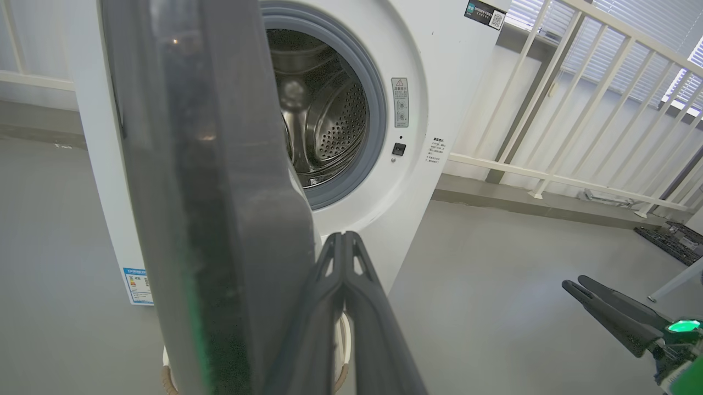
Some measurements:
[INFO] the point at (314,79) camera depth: 646 mm
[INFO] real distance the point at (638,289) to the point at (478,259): 788 mm
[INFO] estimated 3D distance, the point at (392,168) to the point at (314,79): 319 mm
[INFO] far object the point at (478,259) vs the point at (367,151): the point at (478,259)
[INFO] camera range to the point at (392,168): 492 mm
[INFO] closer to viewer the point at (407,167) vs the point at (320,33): the point at (320,33)
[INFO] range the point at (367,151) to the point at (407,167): 83 mm
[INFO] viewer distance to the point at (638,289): 1109 mm
